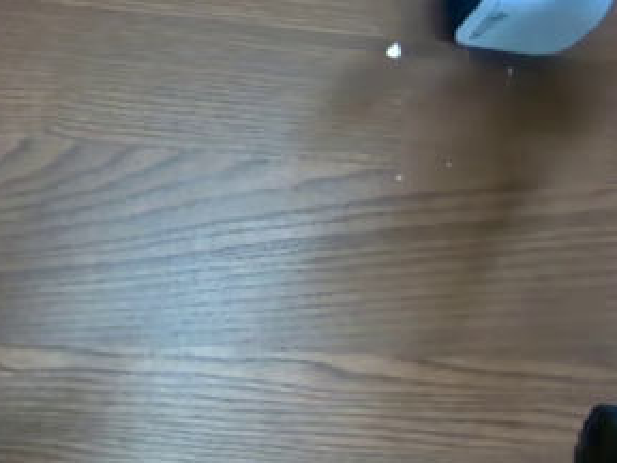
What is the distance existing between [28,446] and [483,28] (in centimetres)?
38.6

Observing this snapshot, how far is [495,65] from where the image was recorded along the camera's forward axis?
0.514 m

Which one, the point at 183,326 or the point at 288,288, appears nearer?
the point at 183,326

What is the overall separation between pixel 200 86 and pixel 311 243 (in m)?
0.121

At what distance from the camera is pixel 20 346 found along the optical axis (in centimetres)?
37.3

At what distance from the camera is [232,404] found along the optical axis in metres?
0.409

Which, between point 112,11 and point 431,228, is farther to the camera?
point 431,228

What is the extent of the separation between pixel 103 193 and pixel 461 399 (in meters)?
0.256

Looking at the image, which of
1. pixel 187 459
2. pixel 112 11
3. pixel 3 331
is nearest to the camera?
pixel 3 331

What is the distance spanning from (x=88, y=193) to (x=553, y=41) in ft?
1.089

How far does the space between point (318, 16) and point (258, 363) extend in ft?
0.765

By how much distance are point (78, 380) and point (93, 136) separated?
14.4 cm

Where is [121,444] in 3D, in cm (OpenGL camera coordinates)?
(-10.5, -12.0, -38.3)

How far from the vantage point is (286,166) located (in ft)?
1.462

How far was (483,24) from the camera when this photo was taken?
18.87 inches

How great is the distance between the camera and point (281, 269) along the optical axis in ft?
1.422

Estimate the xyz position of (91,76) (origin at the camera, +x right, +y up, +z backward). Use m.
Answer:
(-0.134, 0.096, -0.411)

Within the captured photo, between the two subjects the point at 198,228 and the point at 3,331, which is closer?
the point at 3,331

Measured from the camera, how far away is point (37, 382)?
37.3cm

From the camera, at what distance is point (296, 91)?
45.7 centimetres

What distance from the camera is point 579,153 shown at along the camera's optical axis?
1.720ft

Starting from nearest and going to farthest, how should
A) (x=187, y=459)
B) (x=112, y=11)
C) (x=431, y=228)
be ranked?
(x=187, y=459) < (x=112, y=11) < (x=431, y=228)

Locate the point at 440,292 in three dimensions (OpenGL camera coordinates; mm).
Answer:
(82, -39, -468)
